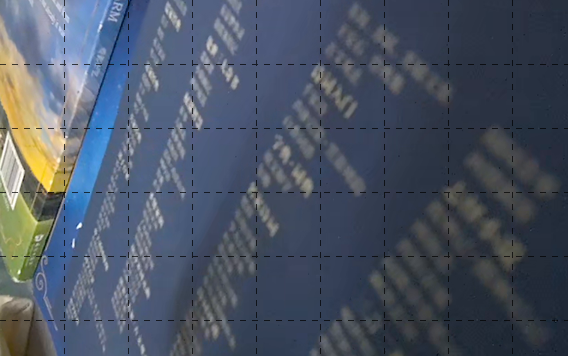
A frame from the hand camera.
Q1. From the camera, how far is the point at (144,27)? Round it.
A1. About 0.15 m from the camera.

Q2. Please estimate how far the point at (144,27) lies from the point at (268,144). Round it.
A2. Close to 0.07 m.

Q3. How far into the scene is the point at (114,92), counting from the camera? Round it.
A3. Roughly 0.16 m.

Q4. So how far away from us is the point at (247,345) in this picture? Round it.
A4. Around 0.11 m.

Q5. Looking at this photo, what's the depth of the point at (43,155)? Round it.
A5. It's 0.18 m away.

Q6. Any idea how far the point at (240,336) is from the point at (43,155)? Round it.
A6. I'd say 0.12 m.

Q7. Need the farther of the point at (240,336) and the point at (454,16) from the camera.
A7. Probably the point at (240,336).

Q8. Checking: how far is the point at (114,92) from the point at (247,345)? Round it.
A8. It's about 0.10 m.

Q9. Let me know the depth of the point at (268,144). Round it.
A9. It's about 0.11 m away.

